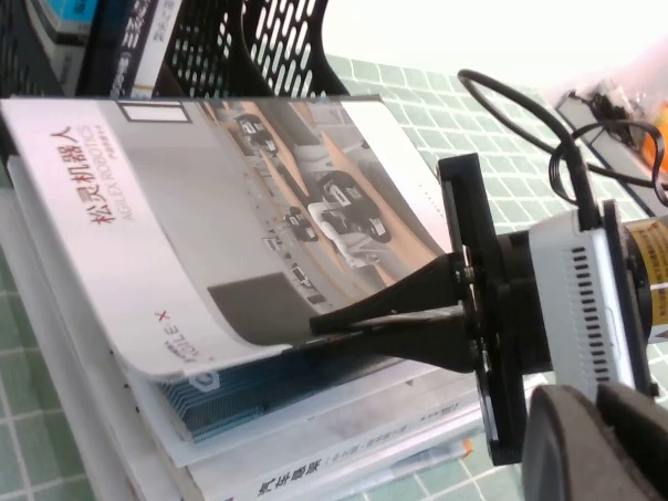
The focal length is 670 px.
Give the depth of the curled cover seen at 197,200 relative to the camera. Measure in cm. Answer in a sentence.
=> The distance from the camera to the curled cover seen at 197,200 is 36.7 cm.
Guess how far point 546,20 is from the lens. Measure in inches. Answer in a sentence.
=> Point 546,20 has a depth from the camera of 40.6 in.
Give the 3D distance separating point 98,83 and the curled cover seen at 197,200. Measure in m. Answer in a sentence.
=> The distance from point 98,83 to the curled cover seen at 197,200 is 0.105 m.
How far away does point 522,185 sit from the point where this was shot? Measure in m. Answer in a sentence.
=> From the lens, point 522,185 is about 0.859 m away.
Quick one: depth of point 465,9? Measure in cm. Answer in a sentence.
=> The z-distance from the camera to point 465,9 is 91.0 cm.
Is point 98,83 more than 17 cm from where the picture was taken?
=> Yes
